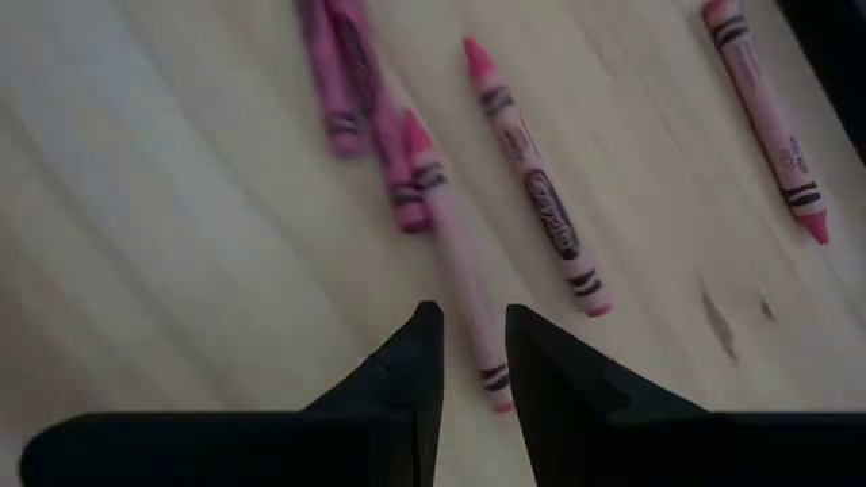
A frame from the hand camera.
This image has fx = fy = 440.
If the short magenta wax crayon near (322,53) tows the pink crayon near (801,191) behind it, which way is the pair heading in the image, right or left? left
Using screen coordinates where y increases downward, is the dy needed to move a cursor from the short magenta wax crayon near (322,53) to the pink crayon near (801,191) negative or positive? positive
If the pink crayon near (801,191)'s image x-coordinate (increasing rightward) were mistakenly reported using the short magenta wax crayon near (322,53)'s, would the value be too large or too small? too small
